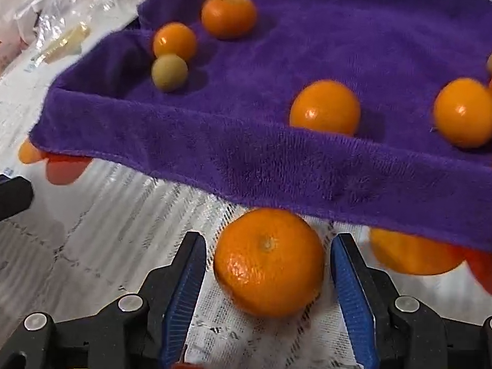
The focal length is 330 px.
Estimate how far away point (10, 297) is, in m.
0.12
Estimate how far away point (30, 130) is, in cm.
19.2
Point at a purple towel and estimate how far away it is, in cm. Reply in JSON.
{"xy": [368, 49], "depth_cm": 21.0}
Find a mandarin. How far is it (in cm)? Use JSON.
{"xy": [270, 262], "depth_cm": 10.1}
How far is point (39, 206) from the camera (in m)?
0.16
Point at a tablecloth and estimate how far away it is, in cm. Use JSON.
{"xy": [14, 224], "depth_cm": 15.5}
